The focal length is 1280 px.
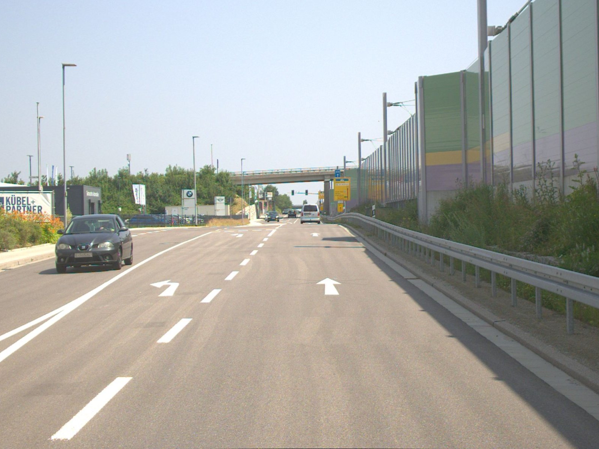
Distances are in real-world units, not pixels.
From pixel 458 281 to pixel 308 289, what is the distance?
320 cm

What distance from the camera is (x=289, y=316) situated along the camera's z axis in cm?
1800

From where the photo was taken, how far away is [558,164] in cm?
2925

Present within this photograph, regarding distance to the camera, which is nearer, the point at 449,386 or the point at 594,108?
the point at 449,386

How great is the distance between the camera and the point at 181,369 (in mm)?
12183

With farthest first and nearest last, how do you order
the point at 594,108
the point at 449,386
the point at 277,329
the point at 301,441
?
the point at 594,108 > the point at 277,329 > the point at 449,386 > the point at 301,441

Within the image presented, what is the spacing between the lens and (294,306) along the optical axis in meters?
19.7

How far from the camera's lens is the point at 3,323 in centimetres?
1830

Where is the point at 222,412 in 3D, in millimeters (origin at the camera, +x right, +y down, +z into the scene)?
(-578, 1409, 9698)

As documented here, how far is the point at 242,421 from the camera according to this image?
9.23 metres

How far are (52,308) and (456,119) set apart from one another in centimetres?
3132

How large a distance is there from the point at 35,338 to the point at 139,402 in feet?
19.4

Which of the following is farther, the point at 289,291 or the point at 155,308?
the point at 289,291

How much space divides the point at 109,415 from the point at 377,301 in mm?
11443

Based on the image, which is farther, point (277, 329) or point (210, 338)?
point (277, 329)

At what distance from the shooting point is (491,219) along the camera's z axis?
1267 inches

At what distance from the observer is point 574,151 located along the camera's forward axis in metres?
29.3

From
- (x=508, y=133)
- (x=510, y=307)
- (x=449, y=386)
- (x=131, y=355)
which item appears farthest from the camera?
(x=508, y=133)

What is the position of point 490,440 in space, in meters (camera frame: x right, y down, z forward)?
(1.28, 1.44, 8.57)

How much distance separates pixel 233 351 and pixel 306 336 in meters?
1.80

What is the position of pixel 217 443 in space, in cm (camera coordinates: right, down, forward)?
(-54, 143, 844)

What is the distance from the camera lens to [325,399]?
407 inches

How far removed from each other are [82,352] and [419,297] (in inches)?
348
